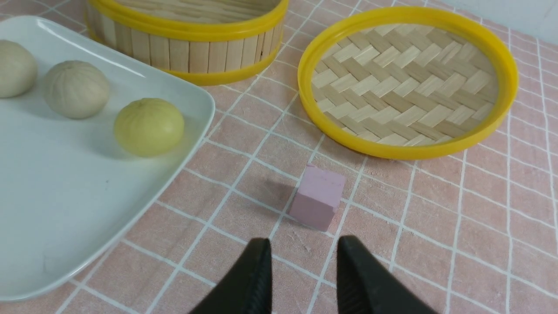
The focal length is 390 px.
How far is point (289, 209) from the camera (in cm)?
33.5
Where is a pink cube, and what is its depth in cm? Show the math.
Pixel: (316, 201)
Edge pixels: (307, 224), (328, 171)
Size in pixels = sqrt((328 - 307)^2 + (224 - 171)^2) = 57 px
Actual size: about 4.7 cm
Distance = focal length * actual size / size in pixels = 390 * 4.7 / 57 = 32.2 cm
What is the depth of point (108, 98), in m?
0.35
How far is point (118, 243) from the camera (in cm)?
28.5
